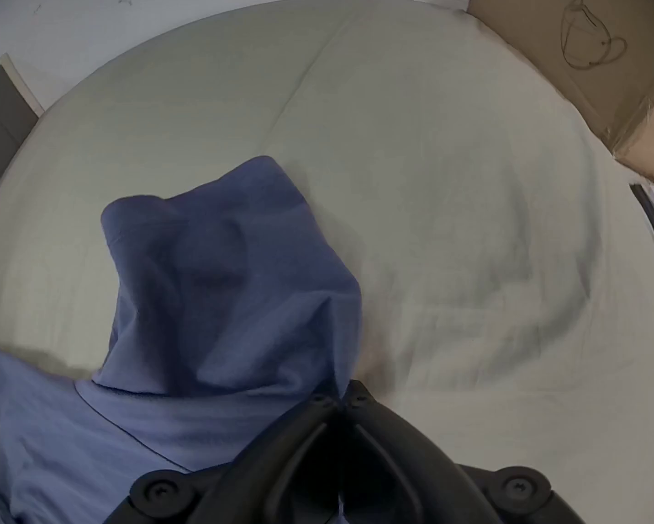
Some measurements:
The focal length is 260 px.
Of point <403, 323> and point <291, 55>, which one is farther from the camera?
The more distant is point <291, 55>.
Tell me if point <292, 353> is beyond 200 mm from the camera.
no
In the actual world, point <356, 351> is how far from point <339, 257>?
~45 mm
Looking at this photo, what's the depth of point <356, 351>?
I'd say 105 mm.
Along the viewing direction, how far away is point <339, 257>?
About 124 mm.
